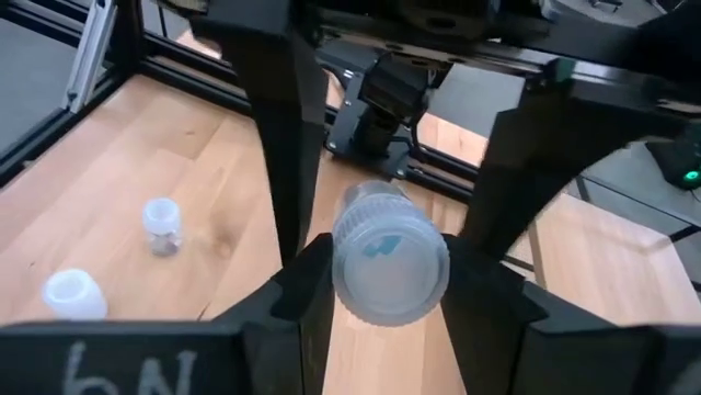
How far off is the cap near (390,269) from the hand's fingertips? 1.3 cm
